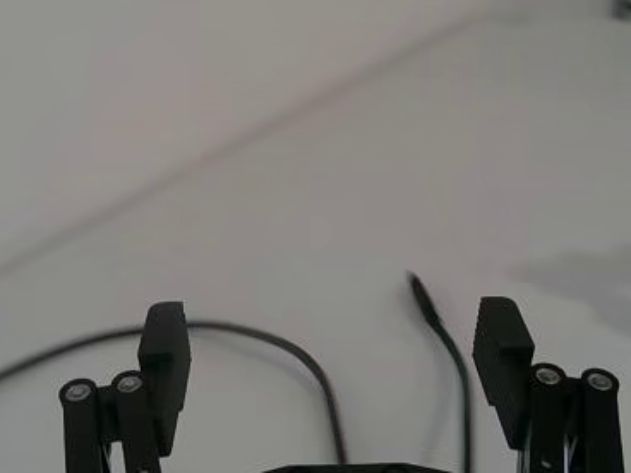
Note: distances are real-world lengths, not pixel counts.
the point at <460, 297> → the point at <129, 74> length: 30.0 cm
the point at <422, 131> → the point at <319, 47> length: 15.4 cm
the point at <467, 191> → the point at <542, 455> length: 33.5 cm
